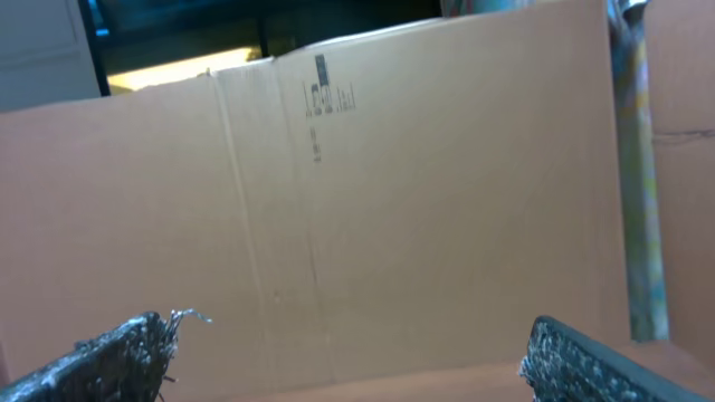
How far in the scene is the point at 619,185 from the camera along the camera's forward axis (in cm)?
74.4

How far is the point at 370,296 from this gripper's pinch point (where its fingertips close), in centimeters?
75.1

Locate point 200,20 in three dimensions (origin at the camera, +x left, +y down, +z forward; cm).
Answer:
(105.1, -122.1, 246.0)

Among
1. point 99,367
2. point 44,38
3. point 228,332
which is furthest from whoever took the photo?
point 44,38

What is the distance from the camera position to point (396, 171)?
0.785 metres

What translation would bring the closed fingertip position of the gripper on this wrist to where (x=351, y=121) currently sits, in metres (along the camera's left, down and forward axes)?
(0.006, -0.203, 0.686)

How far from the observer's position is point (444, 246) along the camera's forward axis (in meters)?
0.793

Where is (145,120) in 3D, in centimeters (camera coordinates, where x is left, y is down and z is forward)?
(47.4, -18.0, 81.9)

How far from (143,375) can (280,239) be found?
2.486ft

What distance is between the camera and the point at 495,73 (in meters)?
0.740

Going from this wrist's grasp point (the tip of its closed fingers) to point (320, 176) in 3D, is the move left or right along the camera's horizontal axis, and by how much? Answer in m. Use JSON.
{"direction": "left", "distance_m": 0.075}

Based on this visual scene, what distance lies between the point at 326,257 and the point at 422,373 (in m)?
0.341

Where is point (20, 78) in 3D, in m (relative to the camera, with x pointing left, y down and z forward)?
(2.206, -0.796, 2.377)

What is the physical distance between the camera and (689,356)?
0.709 metres

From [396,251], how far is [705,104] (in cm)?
60.0

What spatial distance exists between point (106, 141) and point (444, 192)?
77.7 cm

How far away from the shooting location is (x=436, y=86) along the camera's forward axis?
0.754 metres

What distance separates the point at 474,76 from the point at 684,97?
361 mm

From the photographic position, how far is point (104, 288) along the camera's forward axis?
871 mm

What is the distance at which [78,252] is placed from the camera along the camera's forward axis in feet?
2.842

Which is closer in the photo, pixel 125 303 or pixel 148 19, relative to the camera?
pixel 125 303

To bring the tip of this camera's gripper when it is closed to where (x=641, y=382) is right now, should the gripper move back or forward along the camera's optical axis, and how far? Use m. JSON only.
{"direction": "back", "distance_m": 0.035}

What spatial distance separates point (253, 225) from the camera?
82.7 cm

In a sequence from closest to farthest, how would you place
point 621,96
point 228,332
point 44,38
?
point 621,96 < point 228,332 < point 44,38

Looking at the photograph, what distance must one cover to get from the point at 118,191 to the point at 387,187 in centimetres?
62.5

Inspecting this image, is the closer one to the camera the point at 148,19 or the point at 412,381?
the point at 412,381

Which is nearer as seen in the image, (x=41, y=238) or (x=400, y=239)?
(x=400, y=239)
